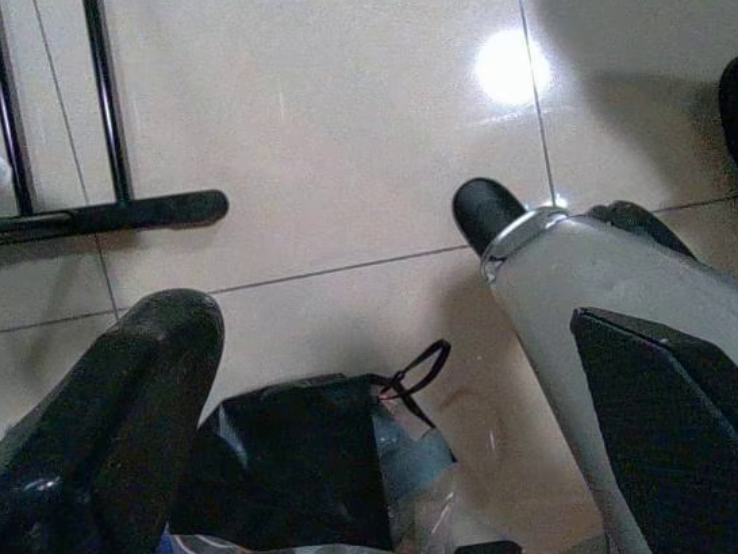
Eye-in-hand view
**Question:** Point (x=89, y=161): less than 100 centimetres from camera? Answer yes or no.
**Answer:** Yes.

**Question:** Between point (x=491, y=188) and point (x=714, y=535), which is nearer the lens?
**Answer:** Point (x=714, y=535).

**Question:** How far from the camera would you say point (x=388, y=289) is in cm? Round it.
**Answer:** Approx. 67 centimetres.

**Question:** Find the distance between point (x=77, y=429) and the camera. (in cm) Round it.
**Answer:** Approx. 6 centimetres.

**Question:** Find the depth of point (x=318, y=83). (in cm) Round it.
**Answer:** Approx. 63 centimetres.

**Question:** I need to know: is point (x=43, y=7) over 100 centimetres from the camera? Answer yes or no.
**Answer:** No.

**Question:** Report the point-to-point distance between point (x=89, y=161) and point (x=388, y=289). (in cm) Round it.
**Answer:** Approx. 42 centimetres.

